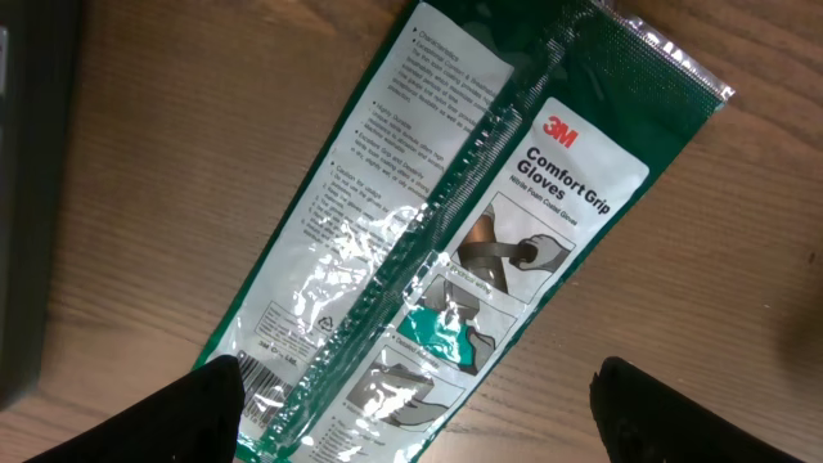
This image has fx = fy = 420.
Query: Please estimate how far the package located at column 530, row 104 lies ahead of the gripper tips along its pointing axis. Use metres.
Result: 0.114 metres or so.
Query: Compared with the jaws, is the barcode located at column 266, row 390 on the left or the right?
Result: Looks like left.
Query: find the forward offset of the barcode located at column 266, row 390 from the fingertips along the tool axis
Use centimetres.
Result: Still 9.3 centimetres.
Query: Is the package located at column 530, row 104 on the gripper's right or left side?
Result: Right, as far as I can tell.
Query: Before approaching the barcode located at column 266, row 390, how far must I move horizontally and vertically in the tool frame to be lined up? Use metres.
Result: It's 0.079 metres left and 0.103 metres down.
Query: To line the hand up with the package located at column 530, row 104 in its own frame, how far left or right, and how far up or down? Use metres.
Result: Go 0.050 metres right and 0.043 metres up.
